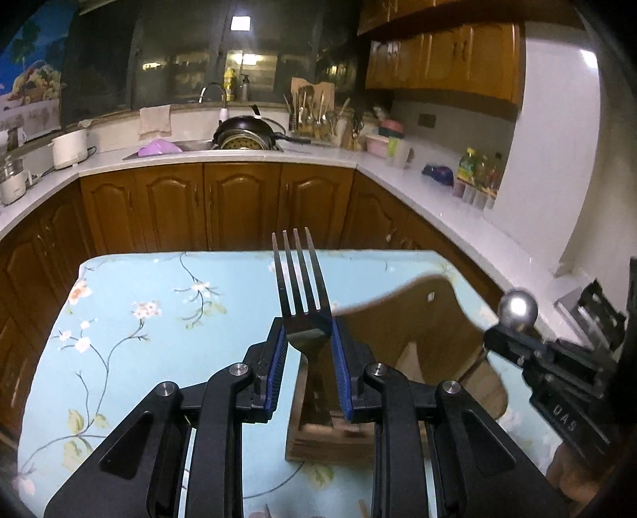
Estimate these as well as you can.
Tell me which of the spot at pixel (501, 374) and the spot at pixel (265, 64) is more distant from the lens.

The spot at pixel (265, 64)

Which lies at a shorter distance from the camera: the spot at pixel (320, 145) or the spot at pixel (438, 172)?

The spot at pixel (438, 172)

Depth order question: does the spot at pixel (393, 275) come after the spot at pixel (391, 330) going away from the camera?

Yes

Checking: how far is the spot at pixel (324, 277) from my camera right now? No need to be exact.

41 cm

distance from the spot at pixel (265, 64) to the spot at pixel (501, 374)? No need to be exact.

189 cm

